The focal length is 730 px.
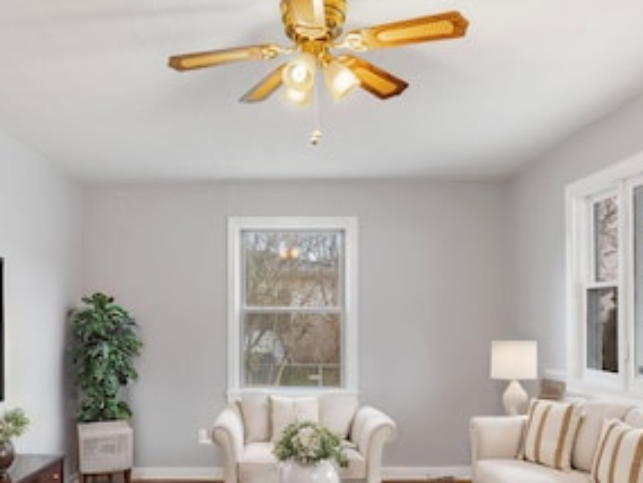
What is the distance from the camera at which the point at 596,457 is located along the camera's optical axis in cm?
400

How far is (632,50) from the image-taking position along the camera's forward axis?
3642mm

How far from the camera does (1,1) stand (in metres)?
2.84

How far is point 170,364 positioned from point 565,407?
3327 millimetres

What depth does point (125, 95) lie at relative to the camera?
4.01m

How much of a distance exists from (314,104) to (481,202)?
277 centimetres

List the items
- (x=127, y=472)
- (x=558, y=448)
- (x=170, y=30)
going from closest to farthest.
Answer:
(x=170, y=30) → (x=558, y=448) → (x=127, y=472)

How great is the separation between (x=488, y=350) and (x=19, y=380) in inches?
154

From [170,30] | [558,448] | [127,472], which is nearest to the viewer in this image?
[170,30]

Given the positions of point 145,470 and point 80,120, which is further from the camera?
point 145,470

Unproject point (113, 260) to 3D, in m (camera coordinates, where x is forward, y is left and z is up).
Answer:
(6.36, 1.84, -0.18)

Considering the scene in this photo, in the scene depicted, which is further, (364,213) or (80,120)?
(364,213)

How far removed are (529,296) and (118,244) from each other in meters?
3.51

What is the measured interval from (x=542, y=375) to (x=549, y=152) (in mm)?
1699

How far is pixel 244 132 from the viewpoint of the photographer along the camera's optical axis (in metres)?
4.83

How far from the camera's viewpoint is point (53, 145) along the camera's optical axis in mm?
5013

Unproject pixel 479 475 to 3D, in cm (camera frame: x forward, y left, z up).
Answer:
(459, -98, -148)

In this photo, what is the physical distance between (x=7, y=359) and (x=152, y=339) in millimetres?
1865

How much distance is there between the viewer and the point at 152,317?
6323 mm

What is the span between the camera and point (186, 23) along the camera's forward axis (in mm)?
3095

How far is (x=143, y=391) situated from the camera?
6.23 m

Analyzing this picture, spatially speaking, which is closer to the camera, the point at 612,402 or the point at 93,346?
the point at 612,402

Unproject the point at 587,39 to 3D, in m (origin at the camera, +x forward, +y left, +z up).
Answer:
(3.47, -1.16, 0.87)
